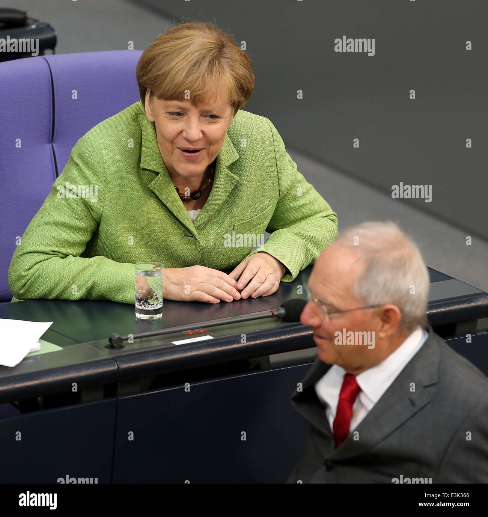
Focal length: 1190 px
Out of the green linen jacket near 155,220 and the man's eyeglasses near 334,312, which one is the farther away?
It would be the green linen jacket.
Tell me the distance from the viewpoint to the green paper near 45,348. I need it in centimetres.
207.4cm or so.
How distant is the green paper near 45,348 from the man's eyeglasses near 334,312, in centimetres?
Just about 55.8cm.
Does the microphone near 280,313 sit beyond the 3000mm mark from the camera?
No
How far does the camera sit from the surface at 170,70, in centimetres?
Roughly 222.2cm from the viewpoint.
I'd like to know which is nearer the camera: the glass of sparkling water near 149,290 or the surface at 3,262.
The glass of sparkling water near 149,290 is nearer the lens.
